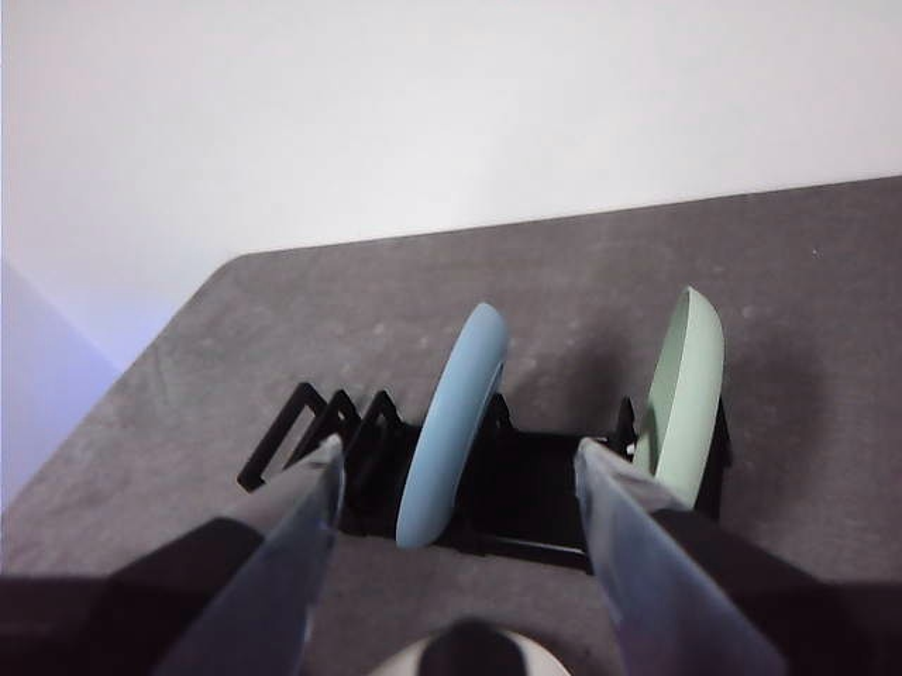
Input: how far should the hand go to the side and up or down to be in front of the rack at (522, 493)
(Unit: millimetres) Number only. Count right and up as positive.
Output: +52, -248
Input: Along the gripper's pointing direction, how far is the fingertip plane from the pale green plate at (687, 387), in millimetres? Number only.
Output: 184
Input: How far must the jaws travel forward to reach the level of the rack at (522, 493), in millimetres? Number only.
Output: 340
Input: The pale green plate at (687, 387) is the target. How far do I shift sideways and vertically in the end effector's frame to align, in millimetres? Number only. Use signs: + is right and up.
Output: +118, -73
